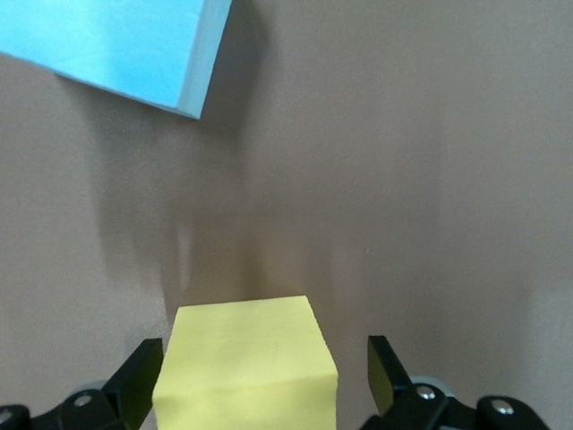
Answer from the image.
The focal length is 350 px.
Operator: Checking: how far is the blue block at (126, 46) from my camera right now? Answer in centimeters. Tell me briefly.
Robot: Measured from the camera, the blue block at (126, 46) is 8.6 cm away.
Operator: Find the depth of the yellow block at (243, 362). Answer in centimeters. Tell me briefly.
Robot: The z-distance from the camera to the yellow block at (243, 362) is 12.0 cm.
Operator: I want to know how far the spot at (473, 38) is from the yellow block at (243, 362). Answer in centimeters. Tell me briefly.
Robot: The straight-line distance between the spot at (473, 38) and the yellow block at (243, 362) is 16.8 cm.
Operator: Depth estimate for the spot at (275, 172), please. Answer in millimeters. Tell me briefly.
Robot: In camera coordinates, the spot at (275, 172) has a depth of 156 mm.
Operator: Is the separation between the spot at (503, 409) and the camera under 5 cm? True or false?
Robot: False.
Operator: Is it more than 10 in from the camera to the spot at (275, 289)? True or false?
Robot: False.
